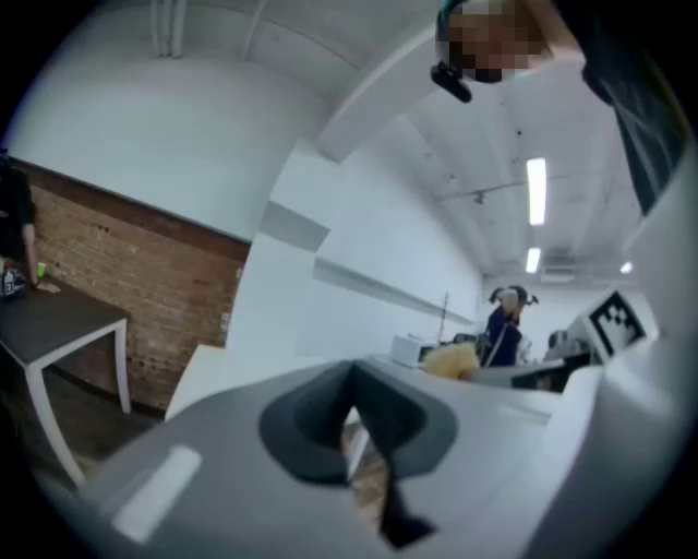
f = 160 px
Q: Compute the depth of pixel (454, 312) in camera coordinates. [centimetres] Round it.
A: 269
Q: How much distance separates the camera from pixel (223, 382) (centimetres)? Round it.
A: 48
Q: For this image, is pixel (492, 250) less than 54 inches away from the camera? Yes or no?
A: no
